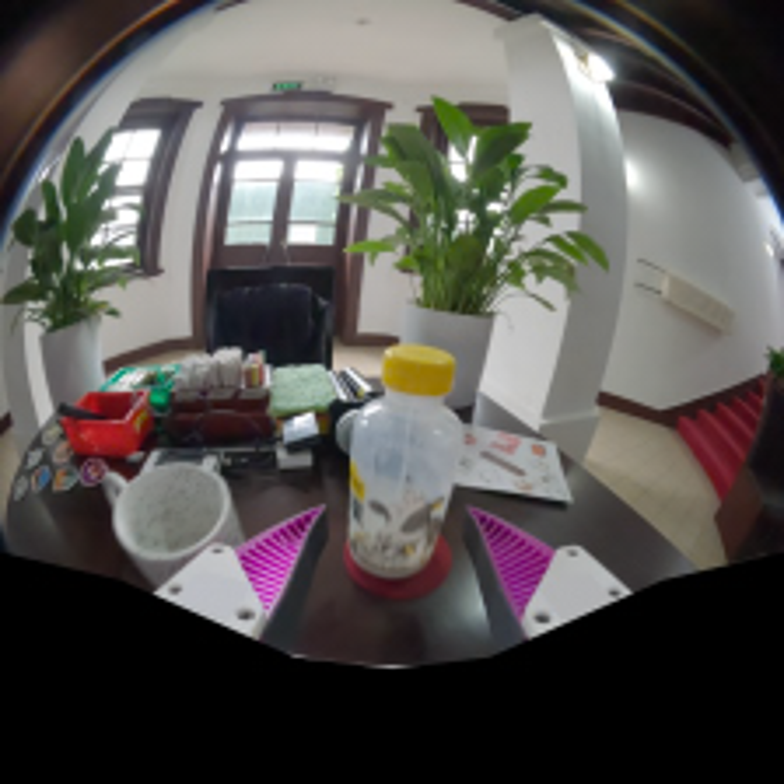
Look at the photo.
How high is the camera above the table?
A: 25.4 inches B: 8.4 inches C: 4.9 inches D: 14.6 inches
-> B
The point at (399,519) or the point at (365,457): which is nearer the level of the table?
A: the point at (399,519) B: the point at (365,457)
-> A
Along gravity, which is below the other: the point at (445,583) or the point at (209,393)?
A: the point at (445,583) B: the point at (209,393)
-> A
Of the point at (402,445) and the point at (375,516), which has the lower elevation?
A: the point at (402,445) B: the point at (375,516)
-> B
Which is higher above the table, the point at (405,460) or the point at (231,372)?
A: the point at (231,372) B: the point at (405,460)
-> B
